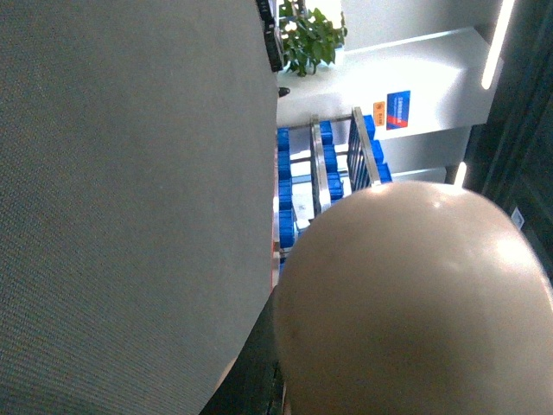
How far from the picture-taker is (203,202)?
0.44m

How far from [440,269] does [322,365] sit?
31 millimetres

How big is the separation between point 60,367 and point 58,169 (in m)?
0.11

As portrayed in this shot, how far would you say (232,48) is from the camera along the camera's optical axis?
71.3 cm

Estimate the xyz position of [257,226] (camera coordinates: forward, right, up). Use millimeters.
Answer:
(705, -58, -25)

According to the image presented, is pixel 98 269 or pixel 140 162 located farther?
pixel 140 162

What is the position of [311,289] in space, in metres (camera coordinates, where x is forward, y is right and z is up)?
(0.077, 0.006, -0.017)

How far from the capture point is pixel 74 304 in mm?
202

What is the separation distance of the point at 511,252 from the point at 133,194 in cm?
26.8

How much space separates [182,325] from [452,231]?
30.9cm

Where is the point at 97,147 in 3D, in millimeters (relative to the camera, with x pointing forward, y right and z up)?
(240, -131, 46)

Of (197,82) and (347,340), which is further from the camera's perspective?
(197,82)

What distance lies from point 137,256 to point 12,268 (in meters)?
0.10

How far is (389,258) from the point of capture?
72 mm

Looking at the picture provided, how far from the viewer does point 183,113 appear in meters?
0.41

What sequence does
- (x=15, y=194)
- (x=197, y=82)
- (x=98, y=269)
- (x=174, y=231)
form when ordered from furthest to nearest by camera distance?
(x=197, y=82)
(x=174, y=231)
(x=98, y=269)
(x=15, y=194)

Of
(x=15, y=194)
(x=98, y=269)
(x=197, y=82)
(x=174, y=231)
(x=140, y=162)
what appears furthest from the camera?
(x=197, y=82)

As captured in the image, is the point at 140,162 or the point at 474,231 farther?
the point at 140,162

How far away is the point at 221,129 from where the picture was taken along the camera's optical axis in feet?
1.83

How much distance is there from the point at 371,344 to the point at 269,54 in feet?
4.30

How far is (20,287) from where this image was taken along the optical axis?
0.17m

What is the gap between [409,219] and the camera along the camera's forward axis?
7.5cm

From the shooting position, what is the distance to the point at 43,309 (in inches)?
7.13
